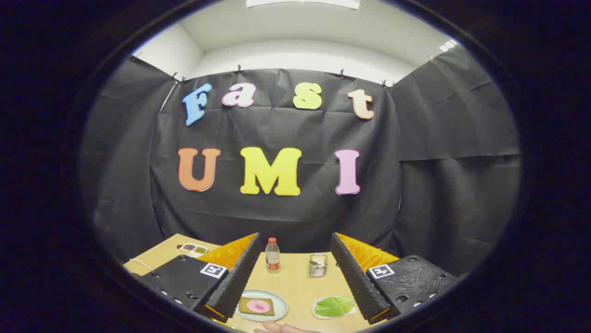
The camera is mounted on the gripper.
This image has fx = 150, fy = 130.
Q1. At what distance from the camera does point (197, 147) appear, in inches? Roughly is fine. Answer in JSON.
A1. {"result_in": 31}

Q2. distance camera the divided dish at (193, 250)
Use inches. Roughly is fine. Answer in JSON.
A2. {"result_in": 20}

Q3. camera to point (321, 87) distance pls
Use inches. Roughly is fine. Answer in JSON.
A3. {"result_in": 35}

Q4. I need to know which of point (234, 93) and point (303, 256) is farther from the camera. Answer in JSON.
A4. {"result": "point (234, 93)"}

Q5. How far into the scene is point (404, 206), counting from the camera, in inches? Roughly is fine. Answer in JSON.
A5. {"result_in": 31}

Q6. So is point (303, 247) further from the camera than 70 in, would you say? Answer in JSON.
A6. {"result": false}

Q7. Find the distance between point (234, 93) and the divided dish at (193, 250). Use inches. Roughly is fine. Answer in JSON.
A7. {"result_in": 45}

